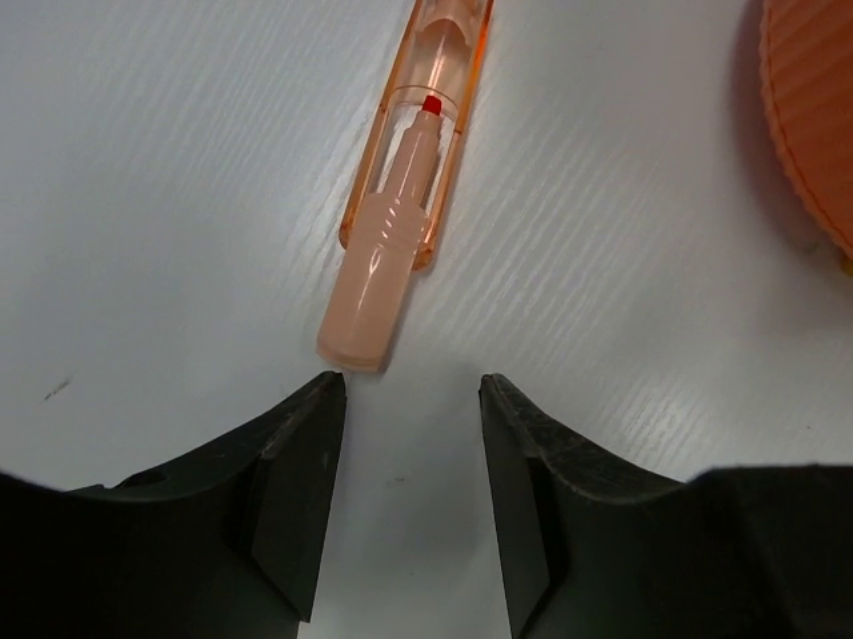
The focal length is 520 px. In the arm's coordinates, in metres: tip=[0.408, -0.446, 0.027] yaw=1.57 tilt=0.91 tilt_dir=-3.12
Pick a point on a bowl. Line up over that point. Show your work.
Bowl: pixel (812, 120)
Where the gripper would land: (409, 383)
Error right in the image: about 0.090 m
Error up in the image: about 0.060 m
Image right, in the arm's axes = (cos(yaw), sin(yaw)) = (cos(1.57), sin(1.57)) = (0.001, 1.000)
Image up, in the arm's axes = (-sin(yaw), cos(yaw)) = (-1.000, 0.001)
Move = error right * image right + error up * image up = 0.090 * (0.001, 1.000) + 0.060 * (-1.000, 0.001) = (-0.060, 0.090) m
Goal = tip + move = (0.408, -0.446) + (-0.060, 0.090) = (0.348, -0.356) m
Distance to move = sqrt((-0.060)^2 + 0.090^2) = 0.108 m
Lined up before the move (within 0.02 m)? 0.108 >= 0.02, so no
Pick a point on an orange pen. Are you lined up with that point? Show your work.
Orange pen: pixel (400, 213)
Where the gripper would land: (409, 383)
Error right in the image: about -0.001 m
Error up in the image: about 0.045 m
Image right, in the arm's axes = (cos(yaw), sin(yaw)) = (cos(1.57), sin(1.57)) = (0.001, 1.000)
Image up, in the arm's axes = (-sin(yaw), cos(yaw)) = (-1.000, 0.001)
Move = error right * image right + error up * image up = -0.001 * (0.001, 1.000) + 0.045 * (-1.000, 0.001) = (-0.045, -0.001) m
Goal = tip + move = (0.408, -0.446) + (-0.045, -0.001) = (0.363, -0.447) m
Distance to move = sqrt((-0.045)^2 + (-0.001)^2) = 0.045 m
Lined up (within 0.02 m)? 0.045 >= 0.02, so no
